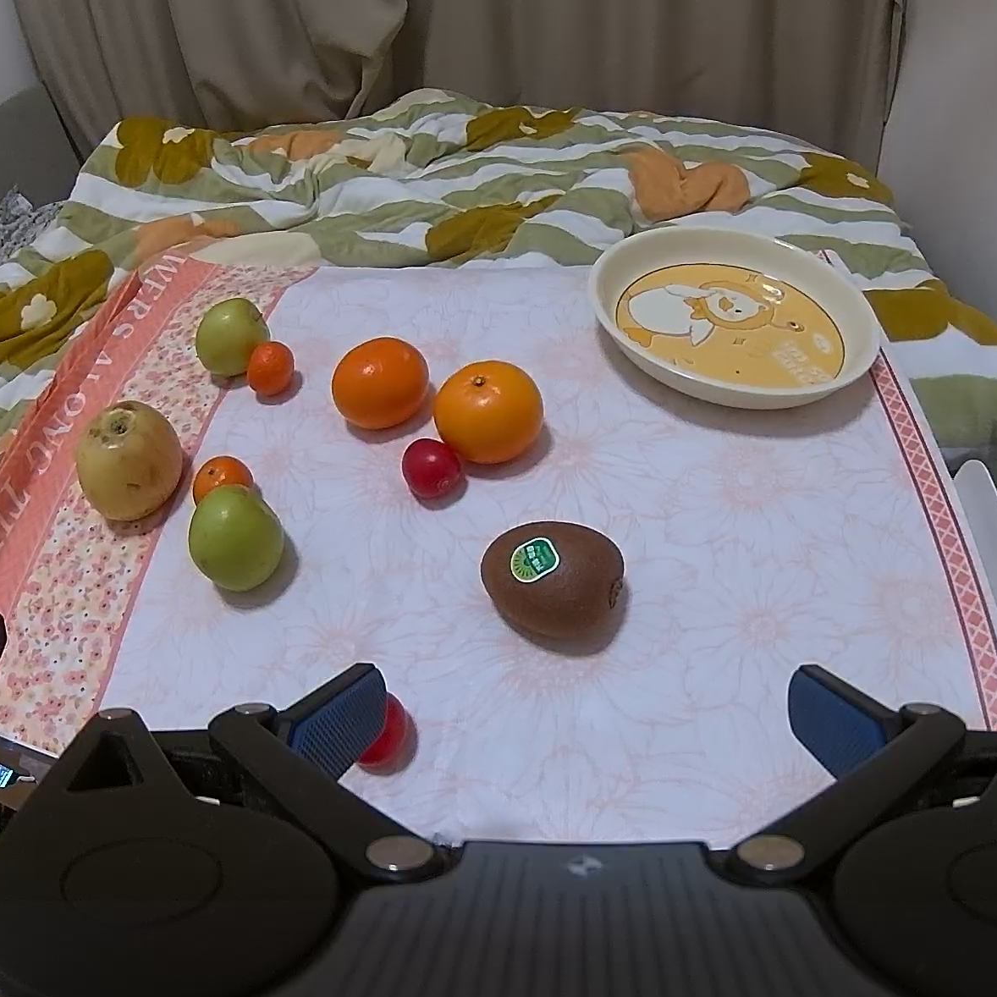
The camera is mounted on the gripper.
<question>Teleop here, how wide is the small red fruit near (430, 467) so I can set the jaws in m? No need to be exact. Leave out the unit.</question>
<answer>0.03</answer>
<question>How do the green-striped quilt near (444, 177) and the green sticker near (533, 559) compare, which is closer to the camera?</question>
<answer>green sticker</answer>
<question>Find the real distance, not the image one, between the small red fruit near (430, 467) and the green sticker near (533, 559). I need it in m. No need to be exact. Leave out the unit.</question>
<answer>0.09</answer>
